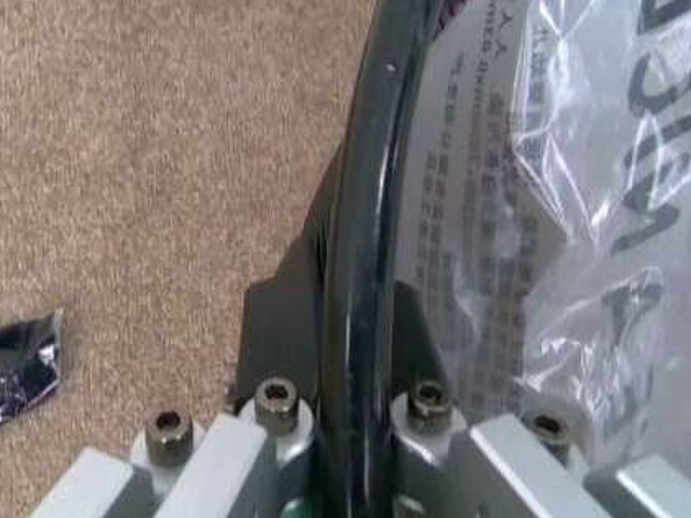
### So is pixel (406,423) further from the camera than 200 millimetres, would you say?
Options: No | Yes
No

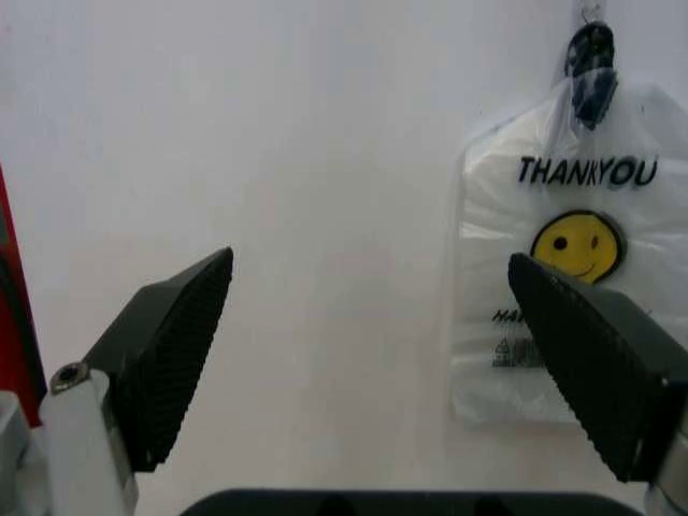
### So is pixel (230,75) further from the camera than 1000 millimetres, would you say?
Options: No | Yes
No

